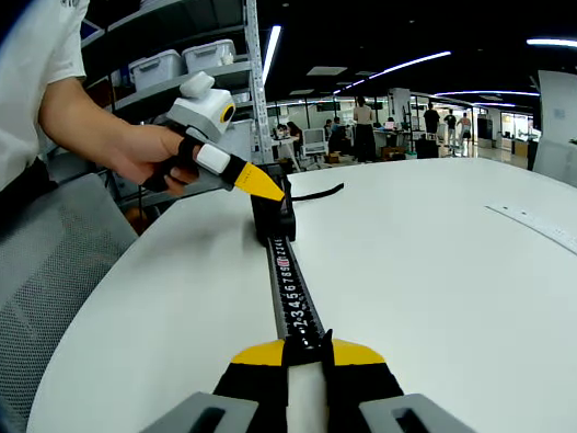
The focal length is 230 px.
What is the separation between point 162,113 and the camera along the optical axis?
4.432 ft

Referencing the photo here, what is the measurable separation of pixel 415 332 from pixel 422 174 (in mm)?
472

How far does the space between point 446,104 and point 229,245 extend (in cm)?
690.4

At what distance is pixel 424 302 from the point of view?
0.435 feet

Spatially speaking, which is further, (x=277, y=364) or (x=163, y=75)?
(x=163, y=75)

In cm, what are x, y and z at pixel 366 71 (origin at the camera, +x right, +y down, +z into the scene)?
(176.0, -351.3, 455.1)

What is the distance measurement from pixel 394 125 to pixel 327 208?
5.125m

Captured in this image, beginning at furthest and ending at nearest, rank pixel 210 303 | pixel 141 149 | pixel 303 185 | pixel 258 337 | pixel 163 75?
1. pixel 163 75
2. pixel 303 185
3. pixel 141 149
4. pixel 210 303
5. pixel 258 337

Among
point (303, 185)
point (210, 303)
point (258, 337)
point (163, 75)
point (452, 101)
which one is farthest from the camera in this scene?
point (452, 101)

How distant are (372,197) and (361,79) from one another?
236.45 inches

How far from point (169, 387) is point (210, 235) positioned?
23.3 centimetres

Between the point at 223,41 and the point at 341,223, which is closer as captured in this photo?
the point at 341,223

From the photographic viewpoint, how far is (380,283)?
0.535 feet

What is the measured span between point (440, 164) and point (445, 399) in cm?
68.7

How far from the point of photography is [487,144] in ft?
13.295

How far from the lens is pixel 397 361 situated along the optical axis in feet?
0.318

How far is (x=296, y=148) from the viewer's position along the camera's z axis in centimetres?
453.3

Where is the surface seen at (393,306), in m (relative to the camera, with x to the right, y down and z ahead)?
(0.071, 0.061, 0.137)

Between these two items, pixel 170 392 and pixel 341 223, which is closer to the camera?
pixel 170 392

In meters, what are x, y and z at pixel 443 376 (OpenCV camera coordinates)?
(0.078, 0.082, 0.077)

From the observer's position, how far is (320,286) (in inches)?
6.82

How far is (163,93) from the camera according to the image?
90.5cm

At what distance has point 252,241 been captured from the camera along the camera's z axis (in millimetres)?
272
